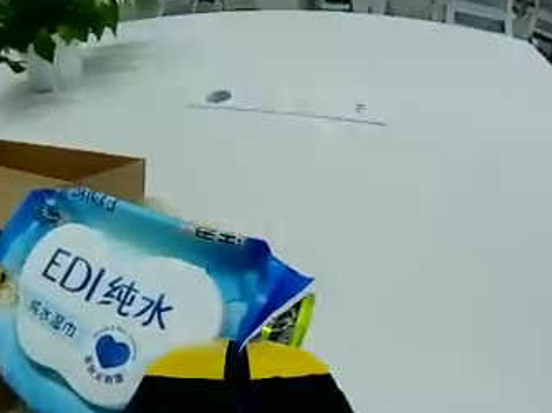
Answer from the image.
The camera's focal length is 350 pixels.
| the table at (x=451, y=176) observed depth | 0.35 m |
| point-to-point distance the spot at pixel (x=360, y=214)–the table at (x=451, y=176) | 0.13 m |
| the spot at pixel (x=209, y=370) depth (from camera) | 0.09 m |
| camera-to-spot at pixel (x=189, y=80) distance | 0.57 m |
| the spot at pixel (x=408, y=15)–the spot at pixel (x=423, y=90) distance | 2.45 m |
